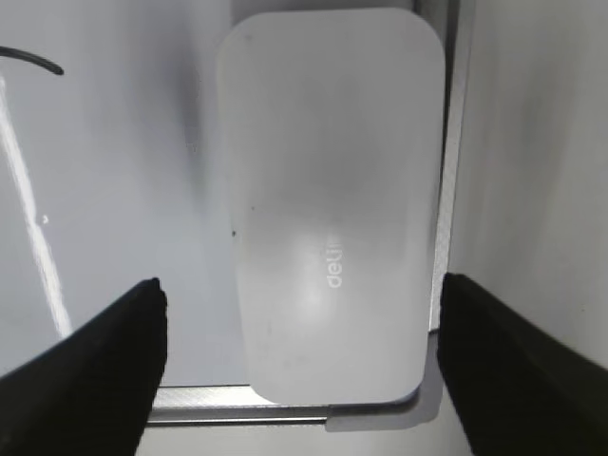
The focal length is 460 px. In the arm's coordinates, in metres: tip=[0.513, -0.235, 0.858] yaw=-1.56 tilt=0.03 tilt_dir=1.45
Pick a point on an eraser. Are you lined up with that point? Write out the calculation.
Eraser: at (332, 199)
Spot straight below the gripper: (302, 265)
Gap right in the picture ≈ 0.008 m
Gap up in the picture ≈ 0.021 m
Picture right, in the arm's axes = (cos(yaw), sin(yaw)) = (cos(-1.56), sin(-1.56)) = (0.011, -1.000)
Picture up, in the arm's axes = (-sin(yaw), cos(yaw)) = (1.000, 0.011)
Move = gap right · picture right + gap up · picture up = 0.008 · (0.011, -1.000) + 0.021 · (1.000, 0.011) = (0.021, -0.008) m
Goal = tip + move = (0.513, -0.235) + (0.021, -0.008) = (0.534, -0.243) m
Distance to move = √(0.021² + (-0.008)²) = 0.022 m
Lined up (within 0.02 m)? 0.022 ≥ 0.02, so no
